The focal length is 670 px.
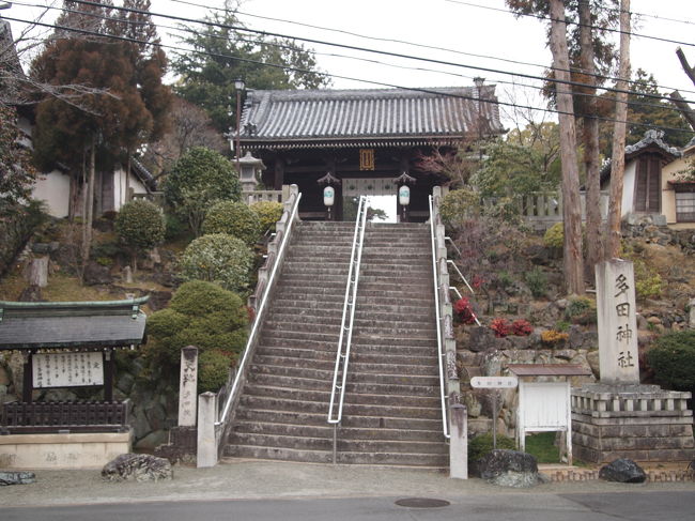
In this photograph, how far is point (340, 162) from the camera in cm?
2972

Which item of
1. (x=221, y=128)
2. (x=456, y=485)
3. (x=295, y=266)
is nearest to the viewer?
(x=456, y=485)

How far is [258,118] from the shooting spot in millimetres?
32094

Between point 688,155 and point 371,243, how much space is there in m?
13.0

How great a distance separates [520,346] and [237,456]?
7410 mm

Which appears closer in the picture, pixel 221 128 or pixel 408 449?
pixel 408 449

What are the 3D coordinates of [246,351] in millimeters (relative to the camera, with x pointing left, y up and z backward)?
(2302, -2071, -15375)

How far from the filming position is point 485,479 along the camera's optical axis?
11.8 metres

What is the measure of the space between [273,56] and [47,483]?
41.2 metres

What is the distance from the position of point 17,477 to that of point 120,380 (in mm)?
3826

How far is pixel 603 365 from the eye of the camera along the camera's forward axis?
13.7 metres

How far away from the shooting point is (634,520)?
29.2 ft

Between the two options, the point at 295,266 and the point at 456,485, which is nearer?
the point at 456,485

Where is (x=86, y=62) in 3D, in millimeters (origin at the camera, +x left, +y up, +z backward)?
(7760, 5872, -20031)

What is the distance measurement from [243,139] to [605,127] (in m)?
17.1

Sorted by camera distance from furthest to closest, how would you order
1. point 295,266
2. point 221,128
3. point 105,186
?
point 221,128 → point 105,186 → point 295,266

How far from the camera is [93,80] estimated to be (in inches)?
792

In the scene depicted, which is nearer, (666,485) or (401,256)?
(666,485)

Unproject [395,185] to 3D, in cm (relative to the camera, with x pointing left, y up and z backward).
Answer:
(-213, 335, -3019)

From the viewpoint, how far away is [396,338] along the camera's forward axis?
1661 cm

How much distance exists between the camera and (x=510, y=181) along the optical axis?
74.6 ft

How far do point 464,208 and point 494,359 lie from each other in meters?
7.10

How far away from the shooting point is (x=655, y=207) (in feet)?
83.4
